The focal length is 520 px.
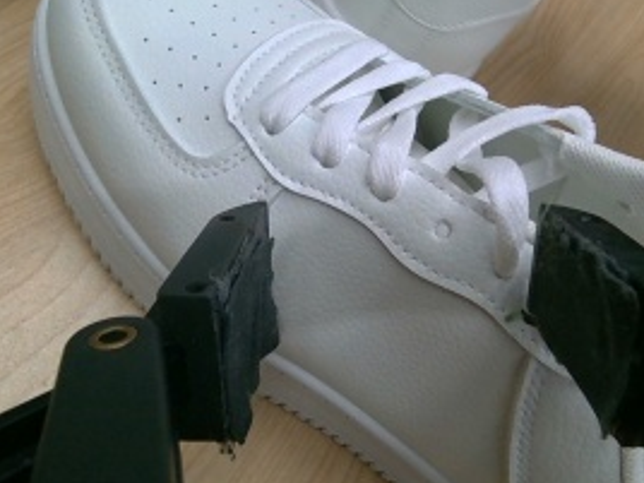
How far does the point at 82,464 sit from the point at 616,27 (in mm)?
435

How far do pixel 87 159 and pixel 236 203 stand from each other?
1.94 inches

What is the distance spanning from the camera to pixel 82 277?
0.17m

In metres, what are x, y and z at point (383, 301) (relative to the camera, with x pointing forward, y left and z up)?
(0.126, -0.015, -0.015)

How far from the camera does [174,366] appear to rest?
0.238 ft

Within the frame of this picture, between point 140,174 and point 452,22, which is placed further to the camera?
point 452,22

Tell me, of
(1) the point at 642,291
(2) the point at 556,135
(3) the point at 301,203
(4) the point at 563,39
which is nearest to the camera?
(1) the point at 642,291

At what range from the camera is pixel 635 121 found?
1.070 ft

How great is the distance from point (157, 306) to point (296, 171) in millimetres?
63

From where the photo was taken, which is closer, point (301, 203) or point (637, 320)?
point (637, 320)

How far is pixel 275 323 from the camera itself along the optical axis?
114 mm

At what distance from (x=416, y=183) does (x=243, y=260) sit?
0.05 metres

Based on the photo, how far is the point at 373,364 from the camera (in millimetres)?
132

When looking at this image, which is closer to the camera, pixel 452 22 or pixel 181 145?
pixel 181 145

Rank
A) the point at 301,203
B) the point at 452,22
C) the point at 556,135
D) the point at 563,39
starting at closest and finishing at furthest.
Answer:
the point at 556,135 → the point at 301,203 → the point at 452,22 → the point at 563,39

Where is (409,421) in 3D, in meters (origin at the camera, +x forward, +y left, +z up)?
(0.133, -0.023, -0.046)

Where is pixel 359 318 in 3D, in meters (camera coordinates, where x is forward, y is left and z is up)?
(0.130, -0.009, -0.019)

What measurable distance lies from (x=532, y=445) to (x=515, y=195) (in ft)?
0.16

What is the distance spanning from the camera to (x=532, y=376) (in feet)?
0.32

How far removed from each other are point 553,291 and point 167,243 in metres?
0.10

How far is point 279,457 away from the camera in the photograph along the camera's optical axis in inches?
6.48

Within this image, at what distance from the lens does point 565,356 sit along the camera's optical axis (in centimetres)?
8.5

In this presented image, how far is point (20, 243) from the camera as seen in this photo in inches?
6.40
